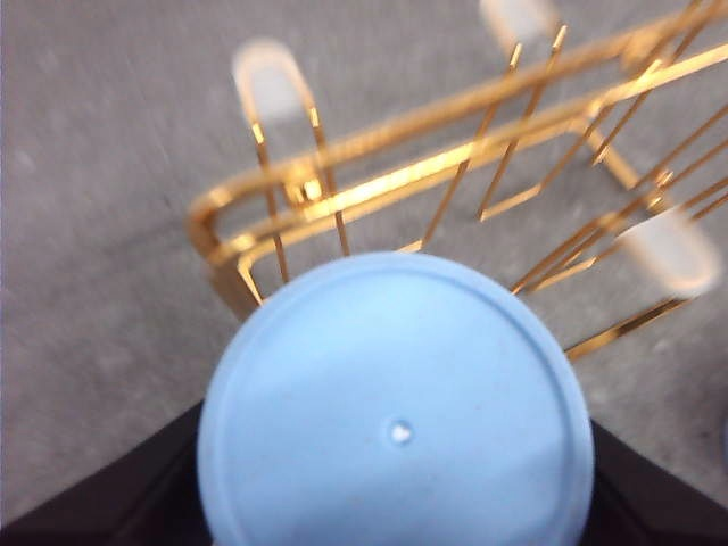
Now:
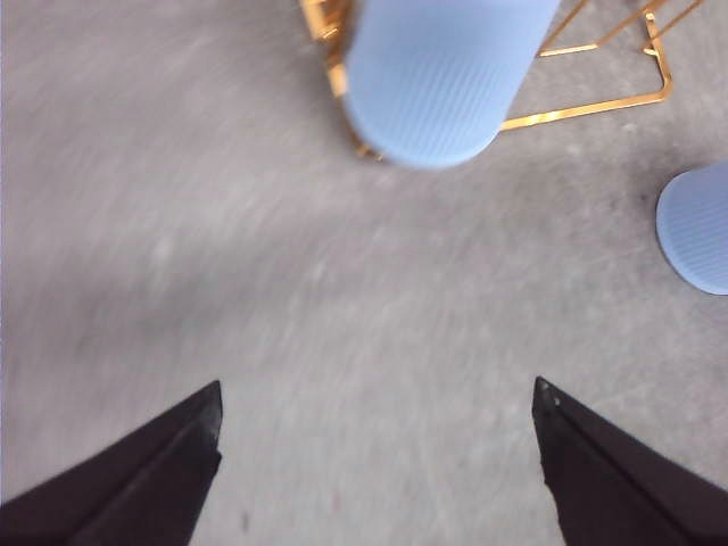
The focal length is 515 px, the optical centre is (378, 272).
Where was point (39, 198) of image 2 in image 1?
out of view
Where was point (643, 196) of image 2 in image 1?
[704, 434]
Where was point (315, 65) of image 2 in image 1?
hidden
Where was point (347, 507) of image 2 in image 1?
out of view
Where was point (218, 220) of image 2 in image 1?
out of view
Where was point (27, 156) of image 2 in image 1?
out of view
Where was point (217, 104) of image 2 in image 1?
hidden
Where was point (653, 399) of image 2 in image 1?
out of view
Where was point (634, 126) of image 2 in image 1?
[668, 342]
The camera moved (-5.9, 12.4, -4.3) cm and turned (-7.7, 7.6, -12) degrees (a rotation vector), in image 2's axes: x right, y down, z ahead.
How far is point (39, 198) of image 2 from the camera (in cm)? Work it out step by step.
Same point in image 1: out of view, so can't triangulate
Estimated depth ~ 25.4 cm
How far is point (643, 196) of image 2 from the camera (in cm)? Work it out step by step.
Same point in image 1: (704, 434)
Lens distortion: small
Without the rotation = (704, 434) rotated by (7.7, -7.6, 12) degrees = (577, 403)
Disparity in y = 403 - 196 = 207 px
Pixels from centre = 403 - 272 = 131 px
Depth = (focal length * move down - pixels from centre * move ahead) / disparity = (515 * 12.4 - 131 * (-4.3)) / 207 = (6386 - (-563.3)) / 207 = 6949.3 / 207 = 33.6 cm
